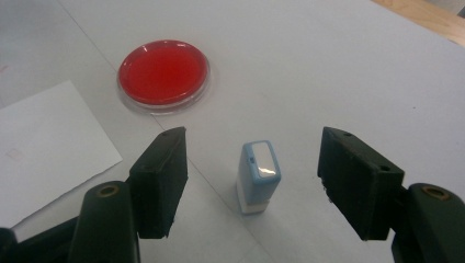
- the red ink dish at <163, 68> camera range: 20.9 cm
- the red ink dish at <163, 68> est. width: 7.5 cm
